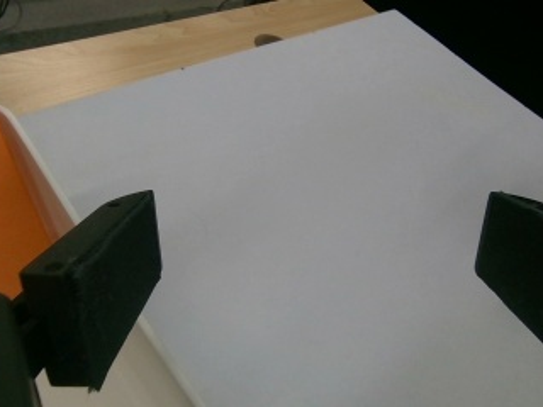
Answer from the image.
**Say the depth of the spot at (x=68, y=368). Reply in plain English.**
Looks like 2.6 inches.

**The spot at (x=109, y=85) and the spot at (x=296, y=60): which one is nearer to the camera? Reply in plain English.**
Going with the spot at (x=109, y=85).

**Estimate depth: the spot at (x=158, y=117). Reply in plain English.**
It's roughly 13.0 inches from the lens.

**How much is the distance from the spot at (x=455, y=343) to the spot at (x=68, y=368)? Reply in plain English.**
My estimate is 11.2 inches.

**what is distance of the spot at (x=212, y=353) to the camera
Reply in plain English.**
9.0 inches, roughly.

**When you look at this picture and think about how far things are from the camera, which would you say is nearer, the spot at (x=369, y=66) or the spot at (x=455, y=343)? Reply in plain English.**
The spot at (x=455, y=343) is nearer.

